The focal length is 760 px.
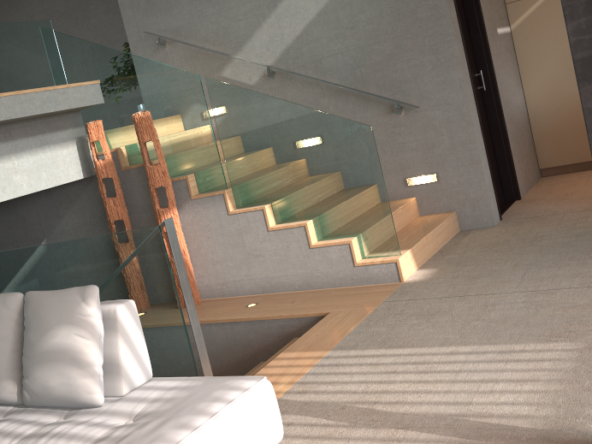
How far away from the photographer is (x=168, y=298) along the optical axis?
3.73m

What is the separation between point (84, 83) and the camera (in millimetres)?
6043

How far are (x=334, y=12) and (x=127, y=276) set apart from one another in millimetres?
3697

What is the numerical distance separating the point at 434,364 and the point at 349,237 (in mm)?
1925

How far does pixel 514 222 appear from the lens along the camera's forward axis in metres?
6.44

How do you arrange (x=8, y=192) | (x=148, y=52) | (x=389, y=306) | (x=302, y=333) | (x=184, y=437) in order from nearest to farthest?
(x=184, y=437) < (x=389, y=306) < (x=302, y=333) < (x=8, y=192) < (x=148, y=52)

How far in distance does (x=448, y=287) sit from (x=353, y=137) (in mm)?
1229

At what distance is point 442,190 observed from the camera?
6575 mm

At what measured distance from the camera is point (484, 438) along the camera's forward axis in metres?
2.96

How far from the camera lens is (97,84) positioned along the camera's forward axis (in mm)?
6179

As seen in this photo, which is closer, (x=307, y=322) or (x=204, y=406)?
(x=204, y=406)

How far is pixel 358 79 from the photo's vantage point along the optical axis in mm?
6665

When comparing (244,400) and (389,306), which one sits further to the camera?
(389,306)

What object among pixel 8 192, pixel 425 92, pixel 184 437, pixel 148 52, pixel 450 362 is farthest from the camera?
pixel 148 52

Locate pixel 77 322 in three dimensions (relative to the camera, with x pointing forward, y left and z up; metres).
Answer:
(3.09, 0.90, -0.42)

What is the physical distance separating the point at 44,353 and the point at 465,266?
321 centimetres

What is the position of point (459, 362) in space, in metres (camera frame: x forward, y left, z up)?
(3.74, -0.79, -0.68)

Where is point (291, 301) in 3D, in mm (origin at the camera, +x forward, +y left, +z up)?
(5560, 37, -579)

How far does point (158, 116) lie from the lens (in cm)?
612

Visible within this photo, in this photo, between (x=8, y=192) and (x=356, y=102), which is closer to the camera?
(x=8, y=192)

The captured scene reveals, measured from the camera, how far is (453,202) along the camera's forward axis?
656 centimetres

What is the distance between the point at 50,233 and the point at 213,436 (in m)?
4.72

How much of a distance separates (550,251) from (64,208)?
13.5ft
